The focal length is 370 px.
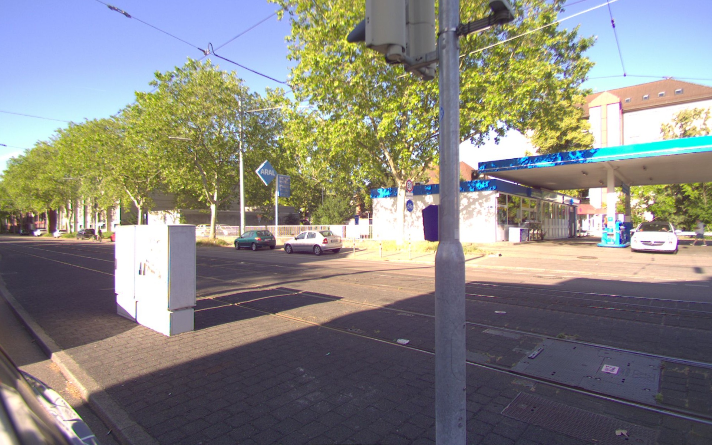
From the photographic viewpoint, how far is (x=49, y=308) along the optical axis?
6512 mm

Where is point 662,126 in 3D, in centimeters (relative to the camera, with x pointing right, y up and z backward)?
(3762, 1116, -4466)

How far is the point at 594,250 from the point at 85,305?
20881mm

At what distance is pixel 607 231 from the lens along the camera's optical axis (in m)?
41.9

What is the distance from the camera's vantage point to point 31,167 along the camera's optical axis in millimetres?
60360

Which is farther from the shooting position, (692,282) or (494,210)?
(494,210)

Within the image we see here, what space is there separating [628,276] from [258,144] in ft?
91.5

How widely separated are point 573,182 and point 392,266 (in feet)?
70.5

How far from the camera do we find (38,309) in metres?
6.41

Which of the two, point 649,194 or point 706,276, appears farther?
point 649,194

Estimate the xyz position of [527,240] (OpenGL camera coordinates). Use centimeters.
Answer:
(1159, -121, -2421)

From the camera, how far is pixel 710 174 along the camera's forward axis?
80.3 feet

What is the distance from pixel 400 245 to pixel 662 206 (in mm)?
40345

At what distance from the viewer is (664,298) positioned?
6821 millimetres

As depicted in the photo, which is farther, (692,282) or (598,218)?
(598,218)

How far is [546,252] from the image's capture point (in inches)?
713

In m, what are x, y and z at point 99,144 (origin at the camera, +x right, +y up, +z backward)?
(-25.18, 7.49, -37.18)

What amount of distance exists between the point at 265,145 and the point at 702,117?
4850 centimetres

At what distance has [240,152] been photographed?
36.9 metres

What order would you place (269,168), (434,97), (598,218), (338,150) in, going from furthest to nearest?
(598,218) → (269,168) → (338,150) → (434,97)

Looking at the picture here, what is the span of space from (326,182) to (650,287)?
5149 cm

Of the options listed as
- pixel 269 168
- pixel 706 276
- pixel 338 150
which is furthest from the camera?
pixel 269 168

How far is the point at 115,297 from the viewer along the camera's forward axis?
7.39 meters
